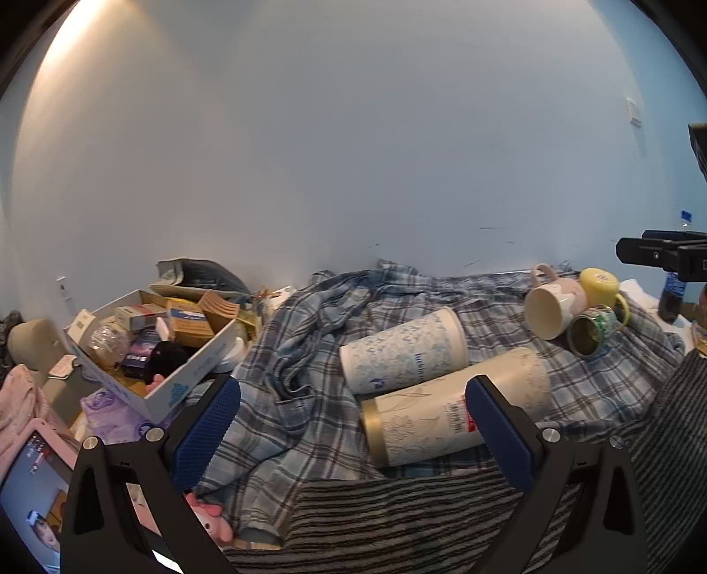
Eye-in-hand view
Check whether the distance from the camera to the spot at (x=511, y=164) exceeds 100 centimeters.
No
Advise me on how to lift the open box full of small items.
Support both sides and keep it level.
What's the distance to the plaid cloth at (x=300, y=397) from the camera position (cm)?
26.5 centimeters
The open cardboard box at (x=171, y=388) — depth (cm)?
22.5 centimeters
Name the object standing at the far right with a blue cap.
It is a plastic bottle holding dark liquid.
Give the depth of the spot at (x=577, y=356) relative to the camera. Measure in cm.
28.0 centimeters
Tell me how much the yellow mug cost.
Can't tell from the photo.
